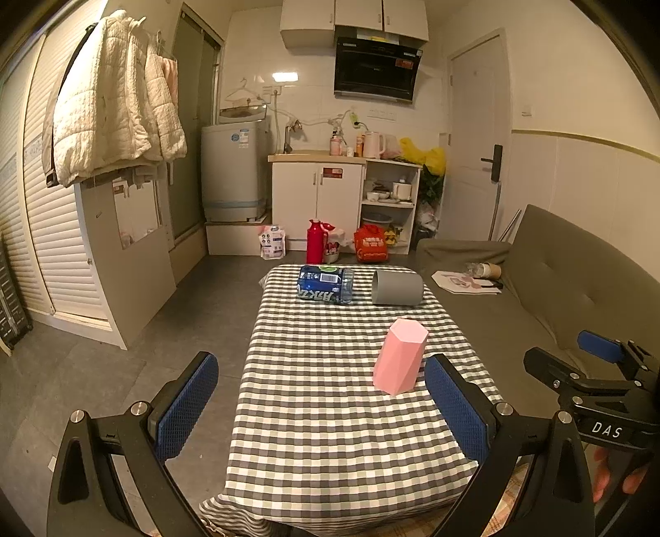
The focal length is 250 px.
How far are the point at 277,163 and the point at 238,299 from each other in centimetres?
108.5

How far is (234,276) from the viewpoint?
67.01 inches

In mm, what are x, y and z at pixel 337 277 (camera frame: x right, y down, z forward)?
(32, -11, 500)

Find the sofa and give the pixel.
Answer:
(556, 281)

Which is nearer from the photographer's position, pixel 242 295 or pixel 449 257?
pixel 449 257

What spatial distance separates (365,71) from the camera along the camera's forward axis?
1.599 metres

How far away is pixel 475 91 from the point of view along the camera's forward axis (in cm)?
124.7

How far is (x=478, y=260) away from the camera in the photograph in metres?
1.130

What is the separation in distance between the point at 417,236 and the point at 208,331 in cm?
195.5

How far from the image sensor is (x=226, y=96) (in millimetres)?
1797

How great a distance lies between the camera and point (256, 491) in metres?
0.195

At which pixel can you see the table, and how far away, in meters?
(330, 445), 0.256 meters

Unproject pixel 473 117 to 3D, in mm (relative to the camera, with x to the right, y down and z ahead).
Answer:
(1177, -1277, 1385)

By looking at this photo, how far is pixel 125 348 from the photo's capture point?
0.957 m

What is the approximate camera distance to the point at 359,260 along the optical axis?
196.2 centimetres

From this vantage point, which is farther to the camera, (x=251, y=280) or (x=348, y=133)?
(x=348, y=133)

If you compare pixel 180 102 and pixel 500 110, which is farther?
pixel 180 102

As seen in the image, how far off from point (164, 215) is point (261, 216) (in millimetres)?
829

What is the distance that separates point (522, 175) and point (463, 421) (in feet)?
5.240
